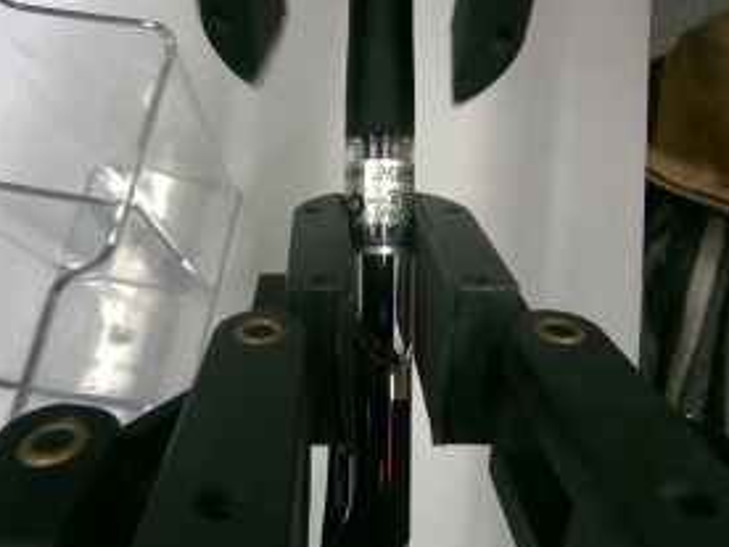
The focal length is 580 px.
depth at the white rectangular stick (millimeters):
not found
black pen visible:
true
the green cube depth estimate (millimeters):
no green cube in this image
